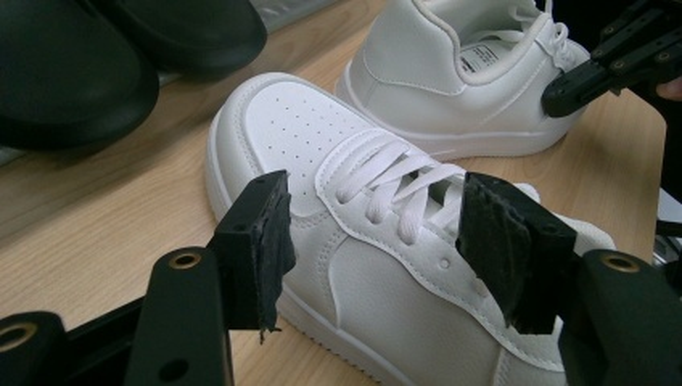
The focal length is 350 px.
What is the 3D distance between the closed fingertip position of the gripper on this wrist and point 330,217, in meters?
0.038

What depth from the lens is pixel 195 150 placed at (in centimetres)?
21.5

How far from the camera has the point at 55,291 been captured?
0.519 feet

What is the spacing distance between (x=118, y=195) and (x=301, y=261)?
4.43 inches

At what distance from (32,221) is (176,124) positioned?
0.292 ft

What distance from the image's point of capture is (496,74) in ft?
0.748

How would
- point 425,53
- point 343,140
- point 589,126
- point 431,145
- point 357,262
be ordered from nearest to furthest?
point 357,262, point 343,140, point 425,53, point 431,145, point 589,126

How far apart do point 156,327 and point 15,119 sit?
0.162m

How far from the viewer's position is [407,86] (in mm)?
220

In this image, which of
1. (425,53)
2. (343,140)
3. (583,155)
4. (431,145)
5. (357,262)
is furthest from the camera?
(583,155)

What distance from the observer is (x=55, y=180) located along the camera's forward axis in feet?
0.595

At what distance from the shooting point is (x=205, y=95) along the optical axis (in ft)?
0.778

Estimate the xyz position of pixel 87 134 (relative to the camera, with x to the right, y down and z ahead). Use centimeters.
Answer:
(-12.0, -2.8, 16.4)

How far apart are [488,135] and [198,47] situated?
0.688 feet

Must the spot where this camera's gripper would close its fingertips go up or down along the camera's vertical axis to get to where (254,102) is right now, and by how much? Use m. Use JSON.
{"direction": "up", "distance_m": 0.053}

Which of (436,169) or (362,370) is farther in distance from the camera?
(362,370)

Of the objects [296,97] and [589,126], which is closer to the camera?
[296,97]

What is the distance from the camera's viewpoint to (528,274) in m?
0.070

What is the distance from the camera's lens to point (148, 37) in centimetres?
20.2

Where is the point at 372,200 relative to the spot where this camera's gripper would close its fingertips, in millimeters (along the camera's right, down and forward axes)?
(3, -4, 33)

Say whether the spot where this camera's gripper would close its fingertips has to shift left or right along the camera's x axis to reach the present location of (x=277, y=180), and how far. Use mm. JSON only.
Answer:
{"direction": "left", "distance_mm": 27}

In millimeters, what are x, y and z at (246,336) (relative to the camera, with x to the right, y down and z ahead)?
(-47, 72, 174)

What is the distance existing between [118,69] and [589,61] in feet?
1.024

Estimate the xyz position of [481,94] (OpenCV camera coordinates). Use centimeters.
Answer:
(9.2, -6.5, 22.8)

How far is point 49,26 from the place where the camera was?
0.182 metres
